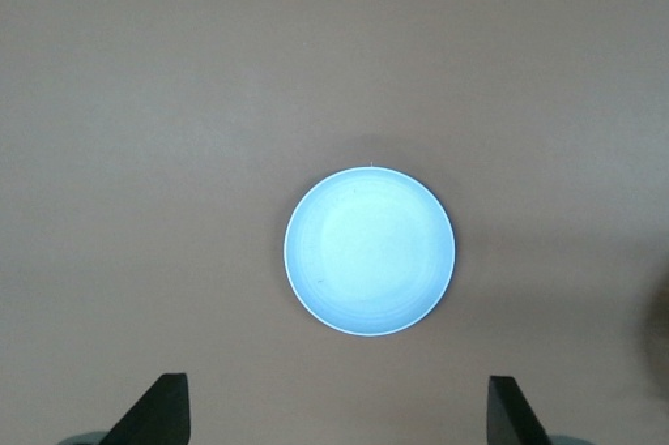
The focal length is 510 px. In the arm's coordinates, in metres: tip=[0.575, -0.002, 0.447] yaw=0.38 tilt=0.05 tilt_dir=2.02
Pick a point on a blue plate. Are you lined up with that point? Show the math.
Blue plate: pixel (370, 244)
Spot straight below the gripper: (363, 253)
Gap right in the picture ≈ 0.008 m
Gap up in the picture ≈ 0.011 m
Picture right, in the arm's axes = (cos(yaw), sin(yaw)) = (cos(0.38), sin(0.38)) = (0.929, 0.371)
Picture up, in the arm's axes = (-sin(yaw), cos(yaw)) = (-0.371, 0.929)
Move = gap right × picture right + gap up × picture up = 0.008 × (0.929, 0.371) + 0.011 × (-0.371, 0.929) = (0.003, 0.013) m
Goal = tip + move = (0.575, -0.002) + (0.003, 0.013) = (0.578, 0.011) m
Distance to move = √(0.003² + 0.013²) = 0.013 m
Lined up (within 0.02 m)? 0.013 < 0.02, so yes
